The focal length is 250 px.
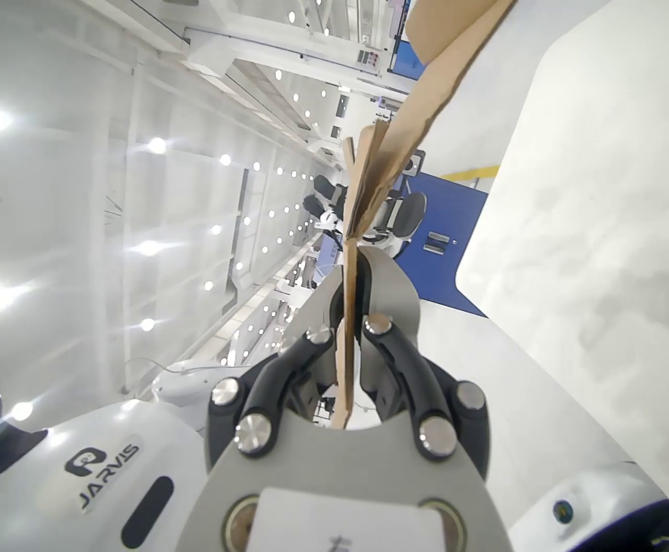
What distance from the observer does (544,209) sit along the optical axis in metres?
0.431

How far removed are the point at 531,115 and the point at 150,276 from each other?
186.30 inches

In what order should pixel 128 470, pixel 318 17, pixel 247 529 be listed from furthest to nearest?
pixel 318 17 > pixel 128 470 > pixel 247 529

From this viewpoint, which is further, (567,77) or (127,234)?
(127,234)

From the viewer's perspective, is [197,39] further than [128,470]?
Yes

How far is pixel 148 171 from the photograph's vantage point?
3.473 meters

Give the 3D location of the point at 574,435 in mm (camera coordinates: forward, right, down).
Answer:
(769, 752, 570)

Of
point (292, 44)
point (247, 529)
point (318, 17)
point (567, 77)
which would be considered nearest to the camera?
point (247, 529)

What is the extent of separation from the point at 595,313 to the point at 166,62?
529.0 centimetres

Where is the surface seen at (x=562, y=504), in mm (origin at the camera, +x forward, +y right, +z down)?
(499, 483, 543)

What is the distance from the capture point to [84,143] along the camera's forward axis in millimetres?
2644

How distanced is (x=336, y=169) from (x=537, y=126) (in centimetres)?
782.2

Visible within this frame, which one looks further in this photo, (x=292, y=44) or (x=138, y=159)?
(x=292, y=44)

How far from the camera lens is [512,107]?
79.54 inches

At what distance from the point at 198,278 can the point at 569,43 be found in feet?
17.959

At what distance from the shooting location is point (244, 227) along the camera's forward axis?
6017 millimetres

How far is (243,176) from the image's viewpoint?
571.9 centimetres

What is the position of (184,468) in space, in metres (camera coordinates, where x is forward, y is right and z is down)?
(0.262, -0.184, 0.236)

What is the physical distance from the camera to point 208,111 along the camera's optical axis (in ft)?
14.374

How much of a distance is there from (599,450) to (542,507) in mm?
313

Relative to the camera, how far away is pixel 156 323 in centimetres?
396.0

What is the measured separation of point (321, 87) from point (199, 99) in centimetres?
355.7

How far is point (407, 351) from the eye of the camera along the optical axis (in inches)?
3.11
